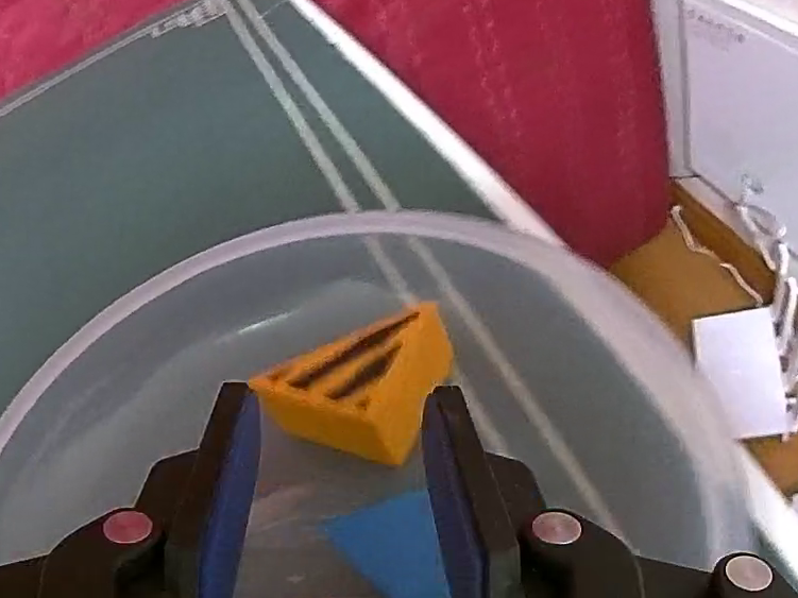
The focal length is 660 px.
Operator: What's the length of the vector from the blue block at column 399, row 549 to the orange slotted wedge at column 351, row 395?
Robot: About 4.3 cm.
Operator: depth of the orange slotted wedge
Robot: About 16.9 cm.
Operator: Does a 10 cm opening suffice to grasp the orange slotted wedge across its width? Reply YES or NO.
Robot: YES.
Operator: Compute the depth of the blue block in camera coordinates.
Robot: About 14.5 cm.
